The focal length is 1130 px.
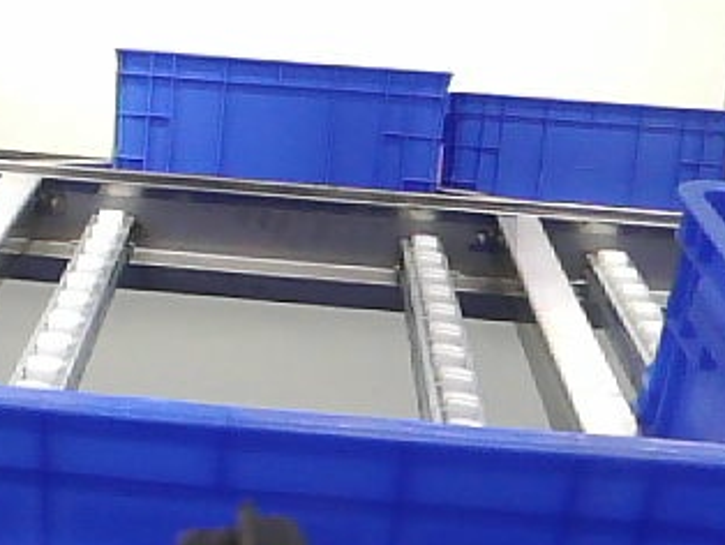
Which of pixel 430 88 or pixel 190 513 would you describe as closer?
pixel 190 513

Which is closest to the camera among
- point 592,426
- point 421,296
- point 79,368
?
point 592,426

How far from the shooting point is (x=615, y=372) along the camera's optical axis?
92.3cm

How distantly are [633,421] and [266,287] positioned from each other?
0.419m

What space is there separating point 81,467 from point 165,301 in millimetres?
601

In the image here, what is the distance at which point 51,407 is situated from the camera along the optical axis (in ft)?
1.360

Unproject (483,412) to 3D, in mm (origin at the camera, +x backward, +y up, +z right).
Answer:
(-763, -93, 80)

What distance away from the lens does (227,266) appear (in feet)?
3.445

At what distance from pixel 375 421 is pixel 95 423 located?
10.6 cm

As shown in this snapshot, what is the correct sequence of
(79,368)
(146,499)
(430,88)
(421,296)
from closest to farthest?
(146,499)
(79,368)
(421,296)
(430,88)

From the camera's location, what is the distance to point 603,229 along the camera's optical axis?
3.477 ft

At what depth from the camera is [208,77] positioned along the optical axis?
135.5cm

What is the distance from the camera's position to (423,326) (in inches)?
34.24

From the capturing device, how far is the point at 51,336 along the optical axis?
2.643 ft

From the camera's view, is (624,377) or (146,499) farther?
(624,377)

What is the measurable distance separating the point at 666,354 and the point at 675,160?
40.20 inches

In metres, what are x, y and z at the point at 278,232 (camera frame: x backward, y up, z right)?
(-1.061, 0.038, -0.079)

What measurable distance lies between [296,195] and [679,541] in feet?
2.170

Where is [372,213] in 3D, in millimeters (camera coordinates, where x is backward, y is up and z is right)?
(-1060, 55, 9)

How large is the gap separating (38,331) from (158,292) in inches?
8.83

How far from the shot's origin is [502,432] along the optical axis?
435 mm

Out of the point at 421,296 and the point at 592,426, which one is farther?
the point at 421,296

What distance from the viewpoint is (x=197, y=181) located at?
1059 millimetres
